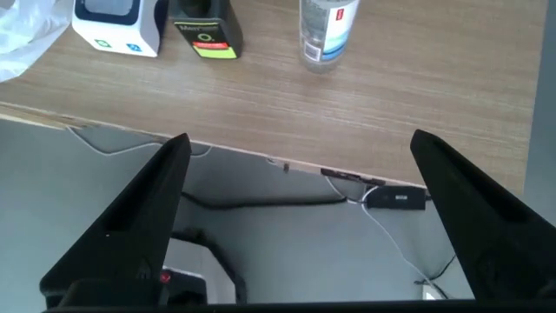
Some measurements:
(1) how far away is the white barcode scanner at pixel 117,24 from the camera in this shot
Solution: 34.8 cm
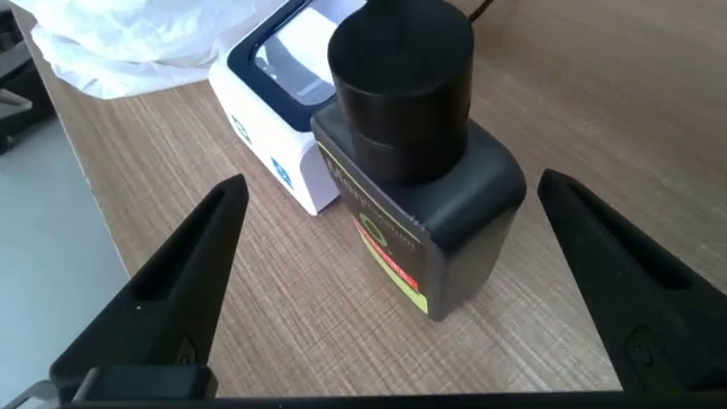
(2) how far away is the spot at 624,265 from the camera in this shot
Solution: 8.0 cm
